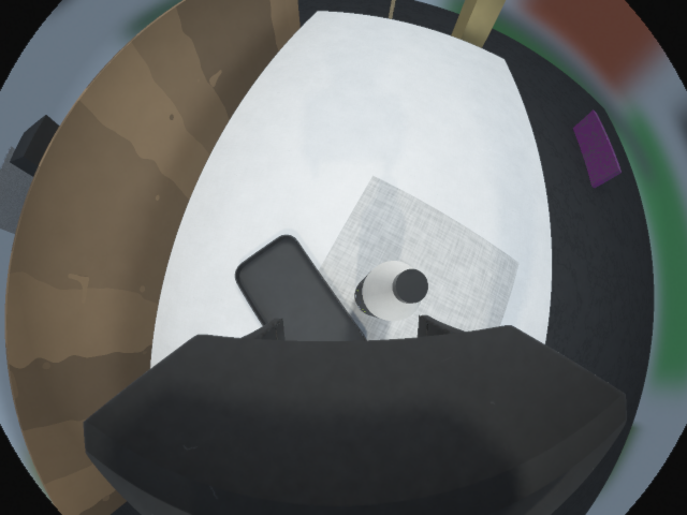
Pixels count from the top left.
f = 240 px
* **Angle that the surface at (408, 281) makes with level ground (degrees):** 0
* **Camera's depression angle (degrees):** 78
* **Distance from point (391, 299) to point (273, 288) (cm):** 24.1
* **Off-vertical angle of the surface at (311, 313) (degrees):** 90
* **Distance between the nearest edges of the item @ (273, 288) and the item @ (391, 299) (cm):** 1.8
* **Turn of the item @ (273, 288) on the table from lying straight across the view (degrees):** 55
